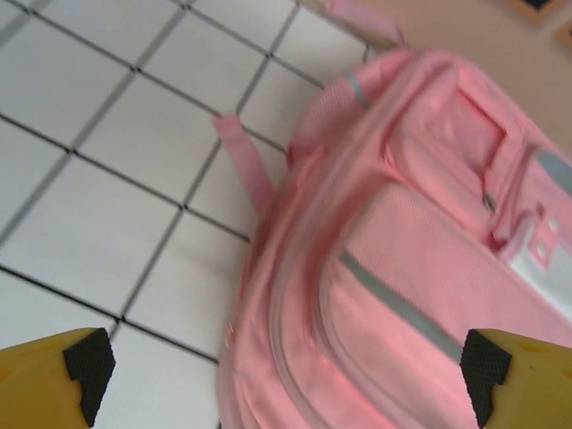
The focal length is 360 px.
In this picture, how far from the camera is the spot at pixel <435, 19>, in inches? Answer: 17.0 inches
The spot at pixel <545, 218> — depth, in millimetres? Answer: 314 millimetres
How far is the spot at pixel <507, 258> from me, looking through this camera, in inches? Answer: 11.1 inches
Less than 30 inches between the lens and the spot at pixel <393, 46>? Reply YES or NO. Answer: YES
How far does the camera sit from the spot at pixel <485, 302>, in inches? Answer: 10.0 inches
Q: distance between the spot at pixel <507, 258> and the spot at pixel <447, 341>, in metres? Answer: 0.100 metres
